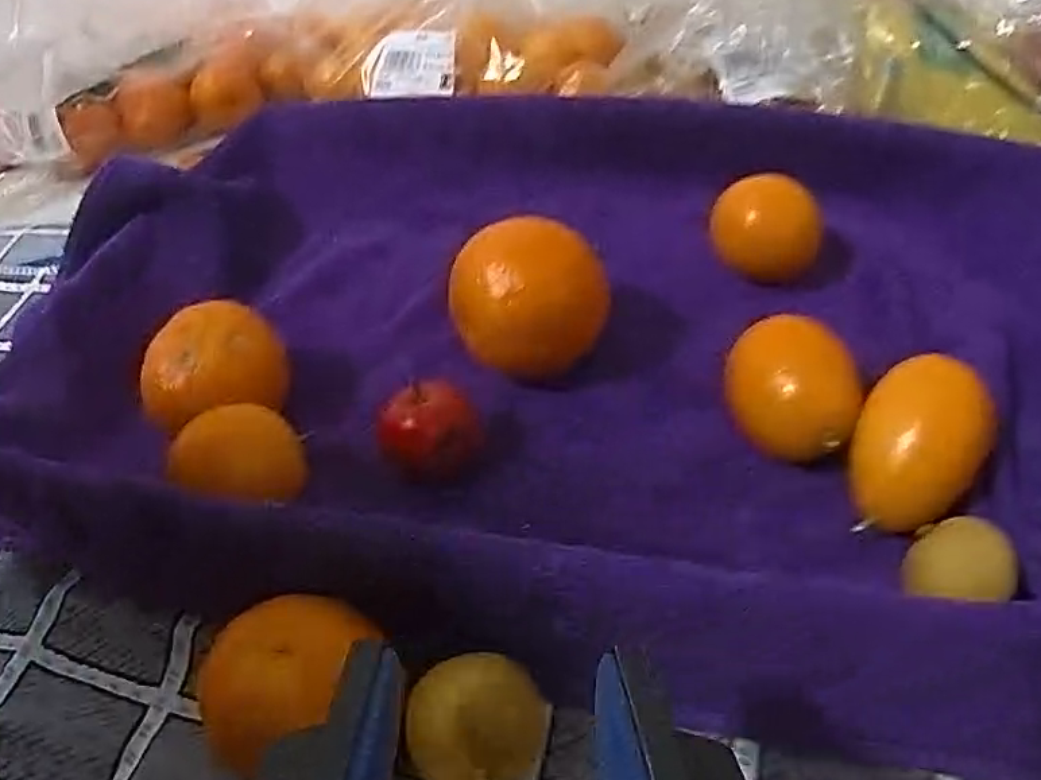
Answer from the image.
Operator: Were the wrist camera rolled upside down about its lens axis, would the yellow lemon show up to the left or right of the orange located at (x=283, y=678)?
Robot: Left
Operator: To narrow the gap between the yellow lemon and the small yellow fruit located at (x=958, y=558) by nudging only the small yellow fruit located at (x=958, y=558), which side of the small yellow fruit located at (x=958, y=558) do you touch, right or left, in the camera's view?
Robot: Right
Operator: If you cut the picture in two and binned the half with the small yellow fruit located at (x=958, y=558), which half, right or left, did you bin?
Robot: Right
